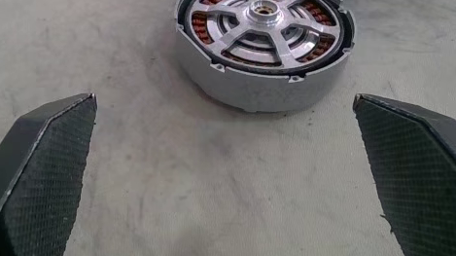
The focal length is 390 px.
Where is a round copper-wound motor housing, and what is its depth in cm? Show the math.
Position in the image: (265, 37)
Edge pixels: (177, 40), (353, 40)
Span in pixels = 353 - 177 = 176 px
Real span ≈ 9.4 cm
Depth = focal length * real span / span in pixels = 390 * 9.4 / 176 = 20.8 cm
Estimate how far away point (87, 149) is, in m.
0.101
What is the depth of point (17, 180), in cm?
6.2
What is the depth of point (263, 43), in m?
0.199
